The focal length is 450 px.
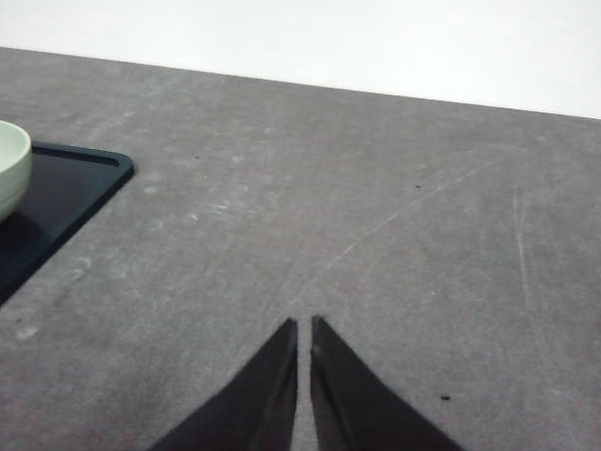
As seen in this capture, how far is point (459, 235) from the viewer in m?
0.380

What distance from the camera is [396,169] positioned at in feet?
1.567

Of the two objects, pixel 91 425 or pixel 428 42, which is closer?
pixel 91 425

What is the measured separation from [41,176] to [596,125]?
71.4 centimetres

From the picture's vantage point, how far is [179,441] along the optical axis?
0.229ft

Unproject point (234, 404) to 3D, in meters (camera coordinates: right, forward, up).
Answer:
(-0.012, 0.080, -0.032)

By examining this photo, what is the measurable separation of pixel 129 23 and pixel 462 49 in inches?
19.49

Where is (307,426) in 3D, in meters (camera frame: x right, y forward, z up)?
(0.003, 0.226, -0.101)

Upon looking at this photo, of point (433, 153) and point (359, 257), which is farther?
point (433, 153)

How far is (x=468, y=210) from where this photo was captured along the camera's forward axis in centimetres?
41.9

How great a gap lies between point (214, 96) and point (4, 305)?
0.410 metres

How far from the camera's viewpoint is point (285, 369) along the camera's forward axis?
0.309ft

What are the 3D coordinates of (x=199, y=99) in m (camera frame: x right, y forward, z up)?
(-0.134, 0.597, 0.167)

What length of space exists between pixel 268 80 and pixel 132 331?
519mm

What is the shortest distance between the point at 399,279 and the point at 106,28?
0.623 m

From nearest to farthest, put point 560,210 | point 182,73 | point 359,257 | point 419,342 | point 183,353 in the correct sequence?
1. point 183,353
2. point 419,342
3. point 359,257
4. point 560,210
5. point 182,73

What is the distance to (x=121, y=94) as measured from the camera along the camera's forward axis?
0.587 metres

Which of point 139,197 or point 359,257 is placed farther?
point 139,197

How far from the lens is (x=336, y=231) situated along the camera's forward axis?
371 mm

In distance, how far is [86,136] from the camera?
0.478 metres

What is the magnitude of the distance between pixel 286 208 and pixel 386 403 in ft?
1.046

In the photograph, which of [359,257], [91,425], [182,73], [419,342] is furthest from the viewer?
[182,73]

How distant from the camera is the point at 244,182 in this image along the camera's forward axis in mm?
427
